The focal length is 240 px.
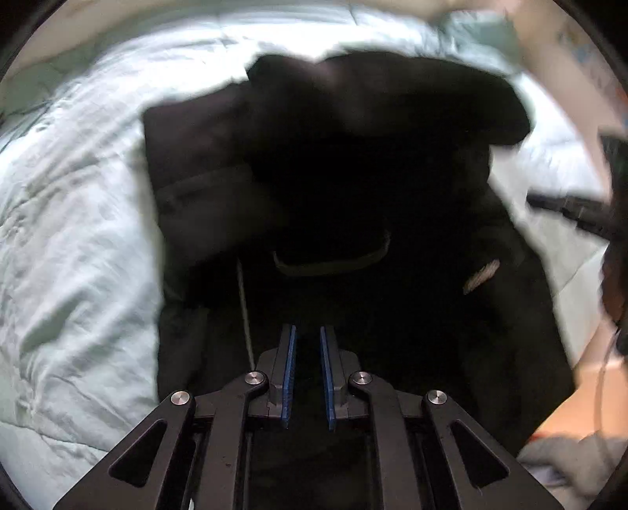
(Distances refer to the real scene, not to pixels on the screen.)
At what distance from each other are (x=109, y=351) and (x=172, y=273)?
97 mm

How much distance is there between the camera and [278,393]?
0.071m

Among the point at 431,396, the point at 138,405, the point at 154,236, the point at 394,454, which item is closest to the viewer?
the point at 394,454

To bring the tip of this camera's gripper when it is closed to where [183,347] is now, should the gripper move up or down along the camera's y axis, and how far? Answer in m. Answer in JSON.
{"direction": "down", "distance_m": 0.029}

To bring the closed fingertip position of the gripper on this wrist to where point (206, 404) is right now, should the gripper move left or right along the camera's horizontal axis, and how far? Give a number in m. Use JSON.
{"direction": "left", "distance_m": 0.034}

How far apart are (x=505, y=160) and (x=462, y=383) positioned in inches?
20.61

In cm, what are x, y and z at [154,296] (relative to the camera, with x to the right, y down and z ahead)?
(-13.6, 2.5, 18.0)

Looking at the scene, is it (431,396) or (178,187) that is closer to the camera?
(431,396)

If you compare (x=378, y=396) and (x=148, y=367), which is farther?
(x=148, y=367)

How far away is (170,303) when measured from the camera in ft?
0.587

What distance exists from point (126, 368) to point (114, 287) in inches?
2.89

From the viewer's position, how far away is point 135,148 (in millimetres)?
203

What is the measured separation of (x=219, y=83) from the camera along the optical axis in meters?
0.261

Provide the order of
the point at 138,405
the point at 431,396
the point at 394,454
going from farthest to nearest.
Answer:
1. the point at 138,405
2. the point at 431,396
3. the point at 394,454

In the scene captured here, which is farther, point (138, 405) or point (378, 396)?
point (138, 405)

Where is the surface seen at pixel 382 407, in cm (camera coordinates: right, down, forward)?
(2.2, 4.2, 6.1)

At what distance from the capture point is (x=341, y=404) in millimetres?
69

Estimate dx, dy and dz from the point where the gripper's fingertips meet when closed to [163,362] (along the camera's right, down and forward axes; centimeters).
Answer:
(-12.0, 4.3, 3.1)

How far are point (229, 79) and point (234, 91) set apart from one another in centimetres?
13.9

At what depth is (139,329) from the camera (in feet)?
0.544

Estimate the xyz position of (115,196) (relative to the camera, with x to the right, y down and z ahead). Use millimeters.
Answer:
(-207, -76, 189)

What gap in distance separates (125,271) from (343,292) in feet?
0.660

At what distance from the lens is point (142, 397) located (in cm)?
14.8

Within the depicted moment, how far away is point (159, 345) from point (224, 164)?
0.526ft

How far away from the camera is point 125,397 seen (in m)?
0.142

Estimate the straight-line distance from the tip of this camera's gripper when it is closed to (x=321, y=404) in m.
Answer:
0.077

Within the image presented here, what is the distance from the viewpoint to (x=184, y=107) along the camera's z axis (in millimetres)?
181
